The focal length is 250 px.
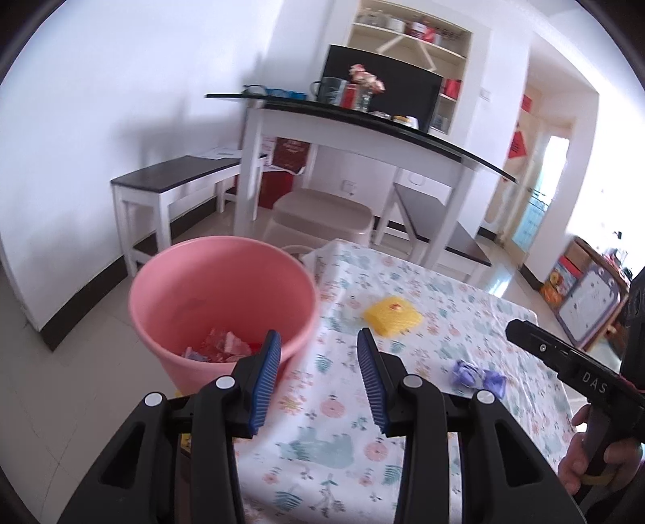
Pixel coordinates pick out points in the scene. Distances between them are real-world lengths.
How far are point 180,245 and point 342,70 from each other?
1463mm

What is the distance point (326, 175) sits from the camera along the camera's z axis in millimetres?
1797

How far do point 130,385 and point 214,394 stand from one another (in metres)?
0.791

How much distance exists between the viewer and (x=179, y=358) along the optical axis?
0.176 metres

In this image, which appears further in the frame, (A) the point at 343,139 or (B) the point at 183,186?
(B) the point at 183,186

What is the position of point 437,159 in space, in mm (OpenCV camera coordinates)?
(309, -301, 552)

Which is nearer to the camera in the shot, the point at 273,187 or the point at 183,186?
the point at 183,186

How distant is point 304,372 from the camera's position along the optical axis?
235 mm

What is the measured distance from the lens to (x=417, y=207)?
105.8 cm

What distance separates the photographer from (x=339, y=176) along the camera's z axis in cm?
178.5

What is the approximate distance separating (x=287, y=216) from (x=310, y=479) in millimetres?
577

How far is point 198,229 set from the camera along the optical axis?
4.561ft

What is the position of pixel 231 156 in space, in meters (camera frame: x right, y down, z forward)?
(-0.482, -0.632, 1.171)

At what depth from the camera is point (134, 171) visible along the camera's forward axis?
0.762 m

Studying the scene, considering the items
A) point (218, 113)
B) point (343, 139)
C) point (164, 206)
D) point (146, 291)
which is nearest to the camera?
point (146, 291)

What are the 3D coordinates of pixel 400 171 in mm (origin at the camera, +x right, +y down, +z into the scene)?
(539, -687, 1521)

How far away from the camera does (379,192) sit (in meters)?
1.801

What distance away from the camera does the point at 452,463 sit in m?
0.169

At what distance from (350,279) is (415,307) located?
11.7 cm

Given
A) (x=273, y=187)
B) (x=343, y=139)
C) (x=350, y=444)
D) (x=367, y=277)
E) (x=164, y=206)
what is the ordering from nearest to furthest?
(x=350, y=444)
(x=367, y=277)
(x=343, y=139)
(x=164, y=206)
(x=273, y=187)

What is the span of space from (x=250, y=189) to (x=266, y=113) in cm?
23.0

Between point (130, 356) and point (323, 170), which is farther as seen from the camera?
point (323, 170)

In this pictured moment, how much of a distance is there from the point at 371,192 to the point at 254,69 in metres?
1.316
